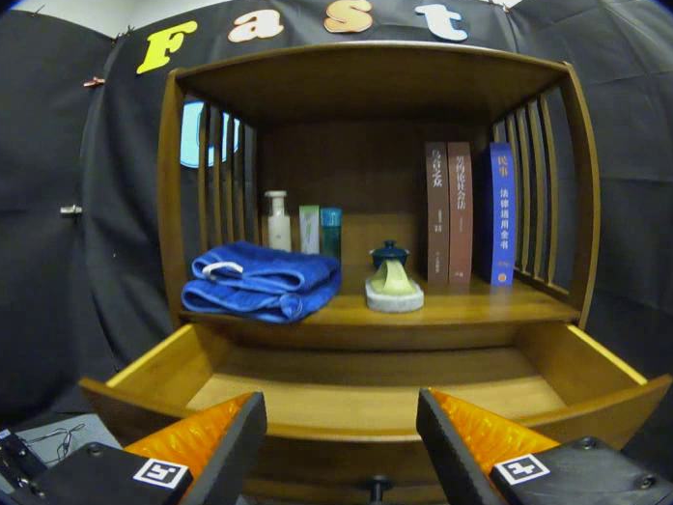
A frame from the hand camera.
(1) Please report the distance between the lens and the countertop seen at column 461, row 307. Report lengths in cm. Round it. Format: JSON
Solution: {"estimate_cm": 37}
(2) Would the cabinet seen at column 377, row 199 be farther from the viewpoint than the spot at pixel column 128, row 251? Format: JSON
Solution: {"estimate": false}
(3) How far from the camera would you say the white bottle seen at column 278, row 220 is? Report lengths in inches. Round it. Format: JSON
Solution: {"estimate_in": 23}
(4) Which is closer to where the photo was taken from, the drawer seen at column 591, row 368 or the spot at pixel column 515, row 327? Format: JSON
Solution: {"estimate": "drawer seen at column 591, row 368"}
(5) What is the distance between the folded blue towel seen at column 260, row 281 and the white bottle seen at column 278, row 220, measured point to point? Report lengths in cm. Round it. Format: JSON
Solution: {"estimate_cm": 24}
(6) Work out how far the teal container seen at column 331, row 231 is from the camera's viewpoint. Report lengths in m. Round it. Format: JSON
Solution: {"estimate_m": 0.57}
